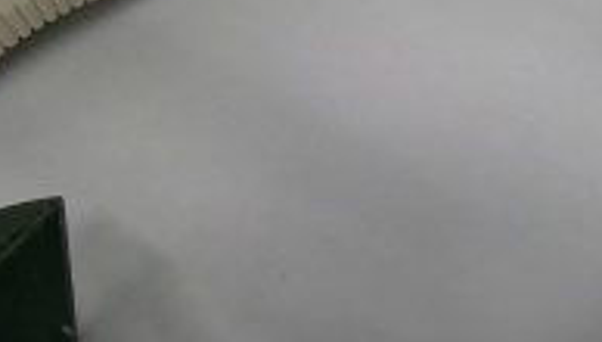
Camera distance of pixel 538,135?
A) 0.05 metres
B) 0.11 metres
B
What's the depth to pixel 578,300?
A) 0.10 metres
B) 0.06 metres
A
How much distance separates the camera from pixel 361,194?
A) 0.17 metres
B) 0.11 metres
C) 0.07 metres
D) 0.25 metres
B
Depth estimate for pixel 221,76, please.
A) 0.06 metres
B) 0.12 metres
B
